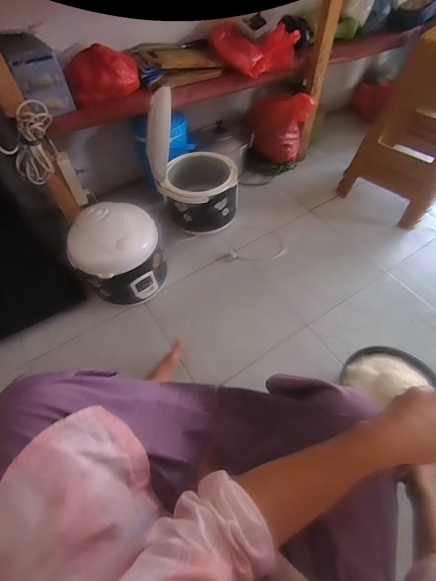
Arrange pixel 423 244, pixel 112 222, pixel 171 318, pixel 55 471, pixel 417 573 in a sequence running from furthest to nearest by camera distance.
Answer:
pixel 423 244 → pixel 171 318 → pixel 112 222 → pixel 417 573 → pixel 55 471

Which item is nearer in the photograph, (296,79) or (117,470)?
(117,470)

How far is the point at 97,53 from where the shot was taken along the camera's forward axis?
83.4cm

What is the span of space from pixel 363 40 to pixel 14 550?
1.923m

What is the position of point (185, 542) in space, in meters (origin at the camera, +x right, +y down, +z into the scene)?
(-0.029, 0.227, 0.256)

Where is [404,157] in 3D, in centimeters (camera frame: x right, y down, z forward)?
(66.2, -47.1, 100.7)

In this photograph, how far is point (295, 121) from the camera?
1183 millimetres

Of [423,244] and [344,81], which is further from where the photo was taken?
[344,81]

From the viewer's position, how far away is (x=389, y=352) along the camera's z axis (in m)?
0.702

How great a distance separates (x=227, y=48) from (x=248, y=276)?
0.803 m

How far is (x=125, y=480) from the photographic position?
417 millimetres

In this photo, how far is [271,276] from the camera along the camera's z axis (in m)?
1.029

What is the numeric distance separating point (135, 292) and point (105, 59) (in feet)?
2.281

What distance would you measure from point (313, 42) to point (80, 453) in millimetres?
1504

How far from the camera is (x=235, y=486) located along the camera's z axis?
11.54 inches

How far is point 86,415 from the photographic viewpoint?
16.15 inches

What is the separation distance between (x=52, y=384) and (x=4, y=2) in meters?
1.083

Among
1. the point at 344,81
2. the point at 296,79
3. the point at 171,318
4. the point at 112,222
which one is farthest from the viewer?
the point at 344,81

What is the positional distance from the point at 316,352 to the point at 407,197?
701mm

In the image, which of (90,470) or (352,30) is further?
(352,30)

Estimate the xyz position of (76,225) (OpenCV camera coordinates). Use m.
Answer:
(-0.417, -0.192, 0.838)

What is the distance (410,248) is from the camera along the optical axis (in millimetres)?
1114

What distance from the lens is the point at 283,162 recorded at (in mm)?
1342
